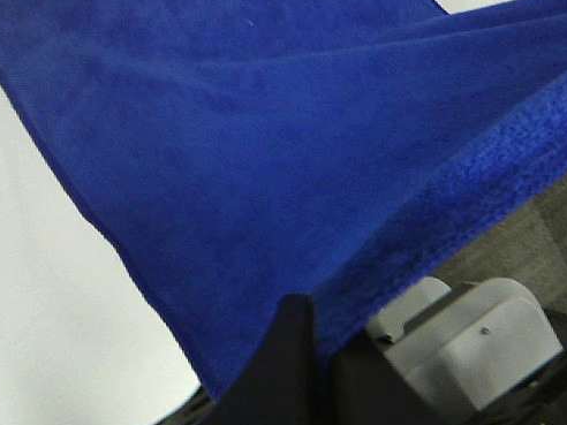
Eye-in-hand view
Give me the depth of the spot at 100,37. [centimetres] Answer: 38.7 cm.
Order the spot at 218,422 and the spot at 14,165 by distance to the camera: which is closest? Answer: The spot at 218,422.
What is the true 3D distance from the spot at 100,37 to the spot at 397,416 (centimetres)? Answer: 37.1 cm.
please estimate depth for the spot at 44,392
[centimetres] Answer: 36.2 cm.
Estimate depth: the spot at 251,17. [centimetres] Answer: 41.7 cm.
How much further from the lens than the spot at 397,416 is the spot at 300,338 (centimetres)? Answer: 2.3 cm.
